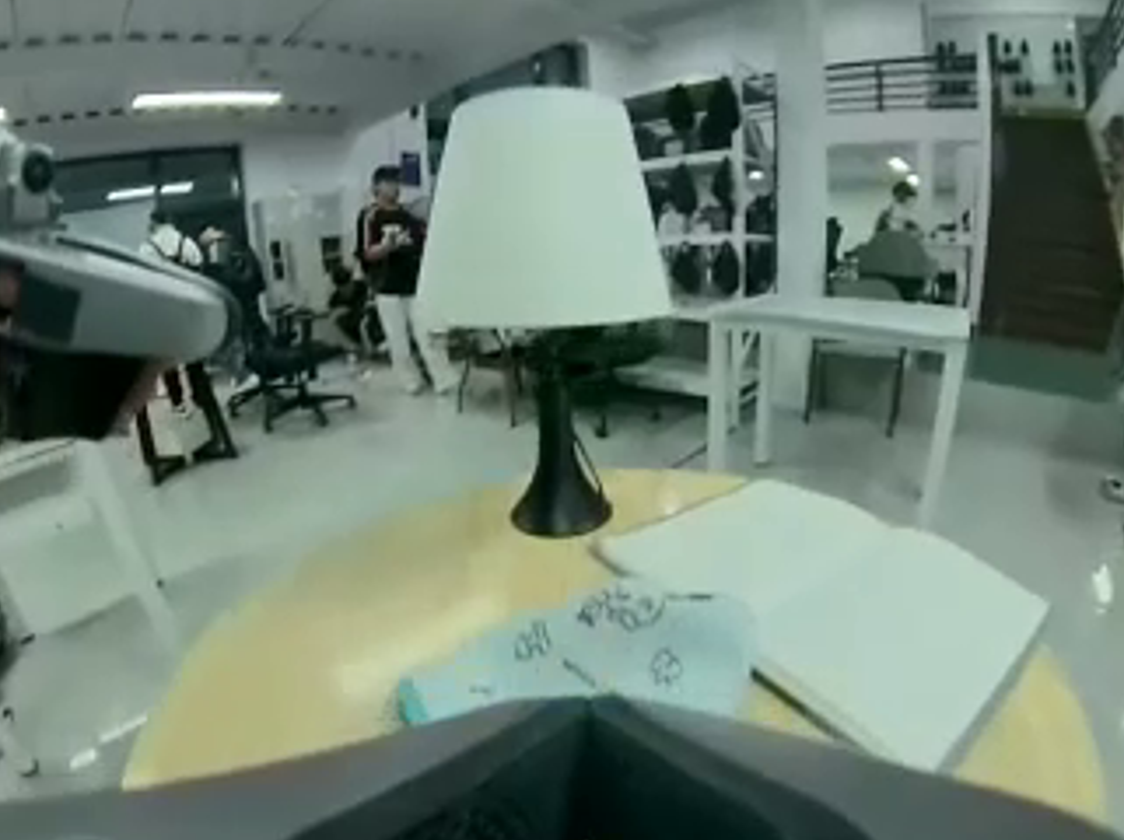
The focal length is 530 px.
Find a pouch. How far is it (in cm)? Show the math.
Position in the image: (586, 659)
Edge pixels: (454, 656), (752, 646)
Span in pixels = sqrt((752 - 454)^2 + (656 - 646)^2) = 298 px
Real span: about 16.1 cm
Depth = focal length * real span / span in pixels = 530 * 16.1 / 298 = 28.6 cm
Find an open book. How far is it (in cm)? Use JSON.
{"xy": [852, 614], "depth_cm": 33.3}
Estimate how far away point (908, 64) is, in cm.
337.5
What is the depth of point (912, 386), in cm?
289.8
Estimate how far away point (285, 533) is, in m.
1.989
